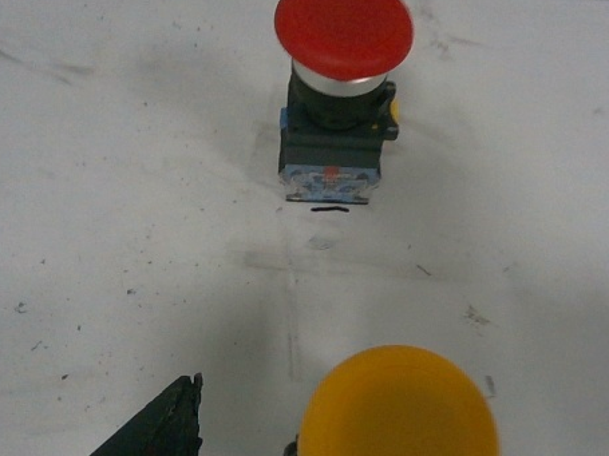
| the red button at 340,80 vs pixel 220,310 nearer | The red button at 340,80 |
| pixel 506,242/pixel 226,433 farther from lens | Pixel 506,242 |
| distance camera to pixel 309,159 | 18.3cm |
